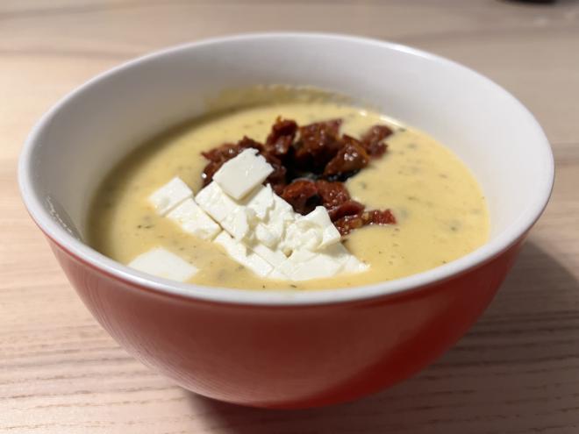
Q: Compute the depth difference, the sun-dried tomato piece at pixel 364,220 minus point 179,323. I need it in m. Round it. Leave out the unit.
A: 0.07
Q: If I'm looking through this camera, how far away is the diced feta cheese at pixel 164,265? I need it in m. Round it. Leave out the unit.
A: 0.29
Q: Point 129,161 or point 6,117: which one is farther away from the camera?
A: point 6,117
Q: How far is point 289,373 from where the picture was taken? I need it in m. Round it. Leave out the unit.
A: 0.24
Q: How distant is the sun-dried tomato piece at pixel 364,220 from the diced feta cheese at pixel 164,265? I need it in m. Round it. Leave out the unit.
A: 0.07
